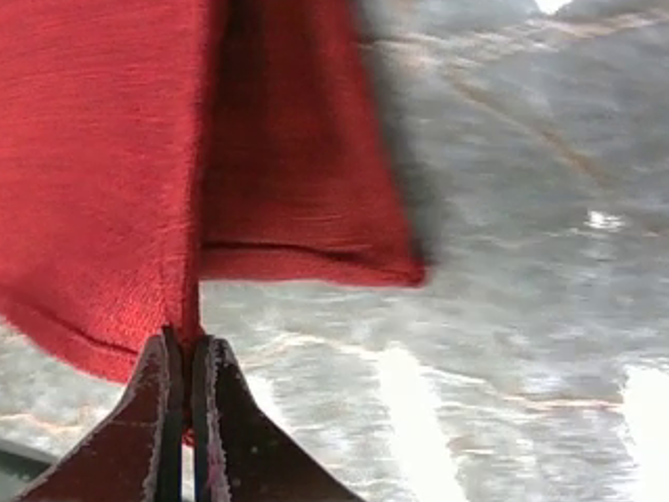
How far does the surface at x=649, y=295 sit from the surface at x=57, y=398, in cm? Roughly is fine.
22 centimeters
Distance of the surface at x=649, y=295 from camera < 10 centimeters?
Nope
As seen in the photo, which lies farther from the camera: the surface at x=534, y=38 or the surface at x=465, y=469?
The surface at x=465, y=469
The surface at x=586, y=57: more than 6 centimeters from the lens or not?
Yep
